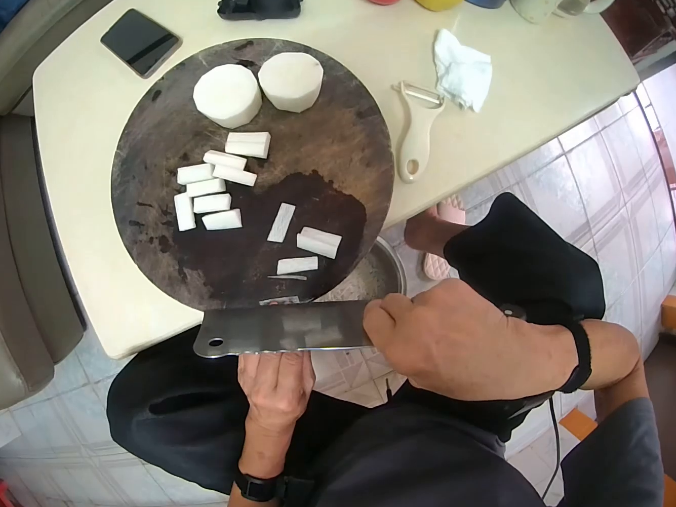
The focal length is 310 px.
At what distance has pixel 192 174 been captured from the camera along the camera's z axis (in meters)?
0.277

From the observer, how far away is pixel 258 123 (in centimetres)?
29.1

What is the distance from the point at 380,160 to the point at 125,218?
0.281 meters

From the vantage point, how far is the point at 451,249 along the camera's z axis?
0.500 meters

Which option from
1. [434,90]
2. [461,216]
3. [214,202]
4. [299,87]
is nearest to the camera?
[299,87]

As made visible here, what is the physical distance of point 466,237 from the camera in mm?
474

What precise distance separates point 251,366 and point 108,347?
239mm

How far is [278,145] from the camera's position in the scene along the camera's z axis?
0.963 ft

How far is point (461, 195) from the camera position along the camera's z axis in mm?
806

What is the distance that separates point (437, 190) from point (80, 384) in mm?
1261

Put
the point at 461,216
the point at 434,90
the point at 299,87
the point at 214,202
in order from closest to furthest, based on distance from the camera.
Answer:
1. the point at 299,87
2. the point at 214,202
3. the point at 434,90
4. the point at 461,216

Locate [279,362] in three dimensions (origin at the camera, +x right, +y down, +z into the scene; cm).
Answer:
(-4.9, 9.6, 25.9)

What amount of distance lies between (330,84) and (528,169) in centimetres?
80.9

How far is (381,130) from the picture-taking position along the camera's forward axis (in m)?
0.295

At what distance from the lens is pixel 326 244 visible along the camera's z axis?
0.292 meters

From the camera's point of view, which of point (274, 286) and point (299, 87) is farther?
point (274, 286)

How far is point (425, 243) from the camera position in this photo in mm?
607

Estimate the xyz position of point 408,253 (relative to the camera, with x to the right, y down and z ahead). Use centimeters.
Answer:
(19.0, 0.1, 82.3)

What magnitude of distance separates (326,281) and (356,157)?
0.124 m

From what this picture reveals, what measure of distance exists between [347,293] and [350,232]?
1.674 ft

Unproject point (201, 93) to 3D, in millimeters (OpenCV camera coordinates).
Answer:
(-125, -156, 249)

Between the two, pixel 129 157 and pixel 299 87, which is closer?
pixel 299 87
